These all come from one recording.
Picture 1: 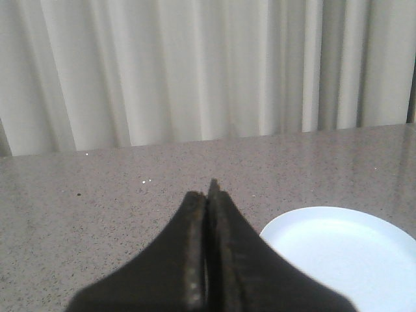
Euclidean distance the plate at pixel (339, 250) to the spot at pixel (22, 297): 374 mm
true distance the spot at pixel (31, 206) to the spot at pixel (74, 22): 384 mm
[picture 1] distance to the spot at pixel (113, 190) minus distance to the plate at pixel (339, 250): 181 mm
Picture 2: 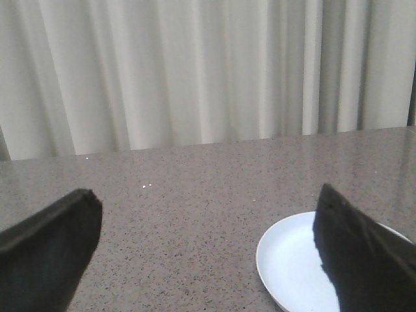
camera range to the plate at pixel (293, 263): 383 mm
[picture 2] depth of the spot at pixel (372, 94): 748 mm
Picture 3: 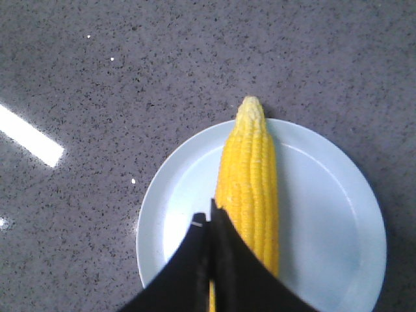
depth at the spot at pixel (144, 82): 325 mm
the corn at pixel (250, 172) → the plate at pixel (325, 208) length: 70 mm
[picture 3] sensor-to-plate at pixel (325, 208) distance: 246 mm
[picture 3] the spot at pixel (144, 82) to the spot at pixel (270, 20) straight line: 138 mm
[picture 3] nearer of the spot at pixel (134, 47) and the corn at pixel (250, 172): The corn at pixel (250, 172)
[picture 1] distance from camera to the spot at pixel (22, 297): 364 mm
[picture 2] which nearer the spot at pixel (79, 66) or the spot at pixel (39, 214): The spot at pixel (39, 214)
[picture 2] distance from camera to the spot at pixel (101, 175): 648 mm
